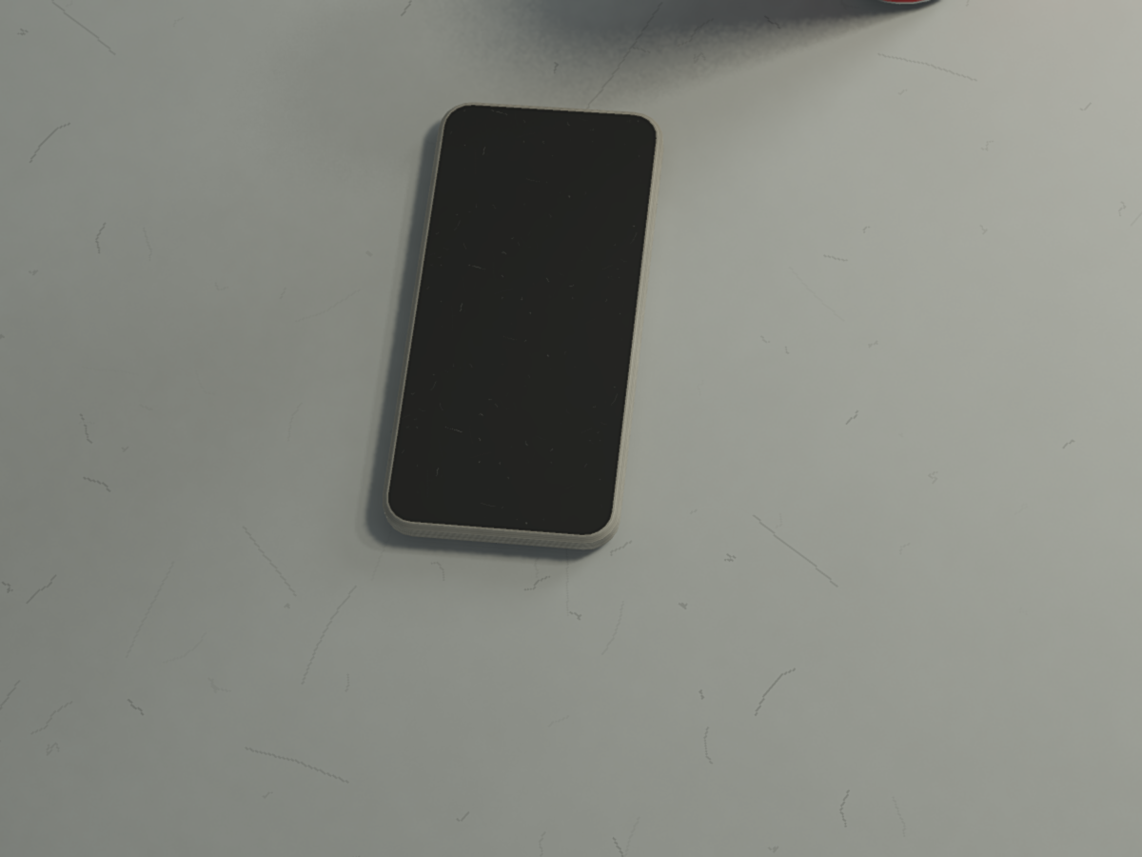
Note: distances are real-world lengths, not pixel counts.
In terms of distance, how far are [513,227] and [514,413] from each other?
6.4 cm

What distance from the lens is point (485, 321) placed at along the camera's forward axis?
92.4cm

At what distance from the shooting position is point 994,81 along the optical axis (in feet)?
3.135

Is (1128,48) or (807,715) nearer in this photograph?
(807,715)

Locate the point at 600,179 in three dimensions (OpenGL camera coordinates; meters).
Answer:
(0.009, 0.078, -0.942)

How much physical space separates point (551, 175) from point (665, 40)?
0.212ft

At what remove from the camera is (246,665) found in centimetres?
89.1

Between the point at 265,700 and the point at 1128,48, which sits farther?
the point at 1128,48

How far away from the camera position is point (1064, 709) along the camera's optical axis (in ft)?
2.842

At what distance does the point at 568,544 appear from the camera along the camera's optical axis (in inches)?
35.20

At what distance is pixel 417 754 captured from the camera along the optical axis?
87.5 centimetres

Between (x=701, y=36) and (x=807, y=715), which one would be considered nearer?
(x=807, y=715)

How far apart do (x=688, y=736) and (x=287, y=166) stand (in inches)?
9.10

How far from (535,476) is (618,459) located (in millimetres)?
25

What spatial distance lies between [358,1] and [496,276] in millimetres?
118

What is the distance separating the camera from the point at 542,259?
0.931m

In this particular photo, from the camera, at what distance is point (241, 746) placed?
2.888ft

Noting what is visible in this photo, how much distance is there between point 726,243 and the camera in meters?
0.938

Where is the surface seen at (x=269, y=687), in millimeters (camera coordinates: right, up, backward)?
(-89, -76, -887)

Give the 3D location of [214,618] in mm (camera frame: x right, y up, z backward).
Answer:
(-106, -57, -898)

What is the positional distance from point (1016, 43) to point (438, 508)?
9.50 inches
